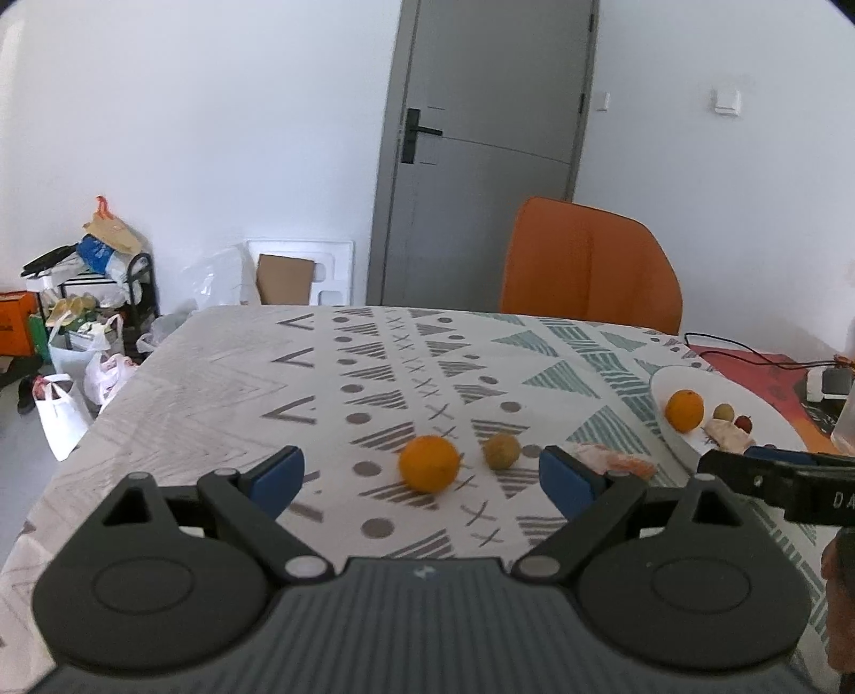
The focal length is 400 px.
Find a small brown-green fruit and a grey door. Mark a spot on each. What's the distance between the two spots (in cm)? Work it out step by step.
Small brown-green fruit: pixel (502, 450), depth ≈ 26.4 cm
Grey door: pixel (480, 149), depth ≈ 149.5 cm
Difference across the image ≈ 95.2 cm
Depth difference = 149.5 - 26.4 = 123.1 cm
Distance = √(difference across the image² + depth difference²) = √(95.2² + 123.1²) = 155.6 cm
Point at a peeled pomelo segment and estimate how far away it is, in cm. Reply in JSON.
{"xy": [615, 460], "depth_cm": 26.3}
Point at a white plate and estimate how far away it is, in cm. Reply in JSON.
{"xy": [666, 381], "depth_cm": 35.2}
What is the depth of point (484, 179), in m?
1.559
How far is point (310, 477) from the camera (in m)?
0.238
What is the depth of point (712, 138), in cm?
82.7
